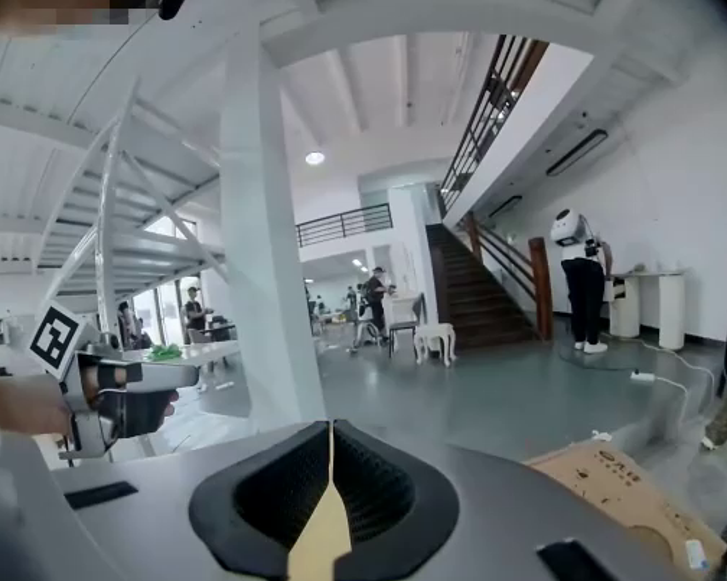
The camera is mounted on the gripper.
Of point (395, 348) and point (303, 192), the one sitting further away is point (303, 192).
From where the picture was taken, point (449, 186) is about 5.82 m away.
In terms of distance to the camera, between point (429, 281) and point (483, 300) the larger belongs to point (483, 300).
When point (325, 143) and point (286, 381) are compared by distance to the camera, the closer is point (286, 381).
